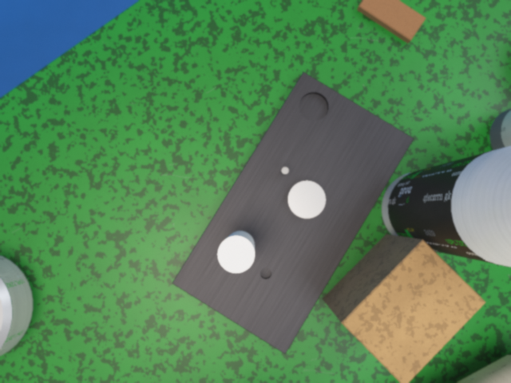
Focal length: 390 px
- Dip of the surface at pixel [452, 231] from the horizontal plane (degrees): 90
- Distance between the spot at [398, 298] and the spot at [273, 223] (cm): 11
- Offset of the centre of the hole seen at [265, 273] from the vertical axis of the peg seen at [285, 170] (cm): 8
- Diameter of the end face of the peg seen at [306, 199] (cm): 3
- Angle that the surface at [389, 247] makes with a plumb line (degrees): 0
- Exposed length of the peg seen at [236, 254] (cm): 7
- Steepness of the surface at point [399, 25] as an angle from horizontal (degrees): 1
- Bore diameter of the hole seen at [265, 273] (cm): 1
